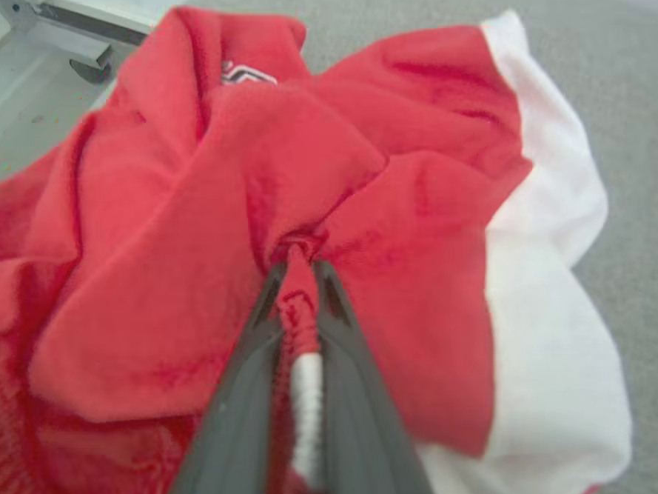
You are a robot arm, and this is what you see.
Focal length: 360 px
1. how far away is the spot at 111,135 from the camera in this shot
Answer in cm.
14.3 cm.
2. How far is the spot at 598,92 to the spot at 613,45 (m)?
0.050 m.
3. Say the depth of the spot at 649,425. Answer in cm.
12.2 cm.
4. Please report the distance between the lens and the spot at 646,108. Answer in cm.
18.9 cm.
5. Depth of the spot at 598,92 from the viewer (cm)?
19.2 cm.
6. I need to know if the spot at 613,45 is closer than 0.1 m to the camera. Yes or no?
No.
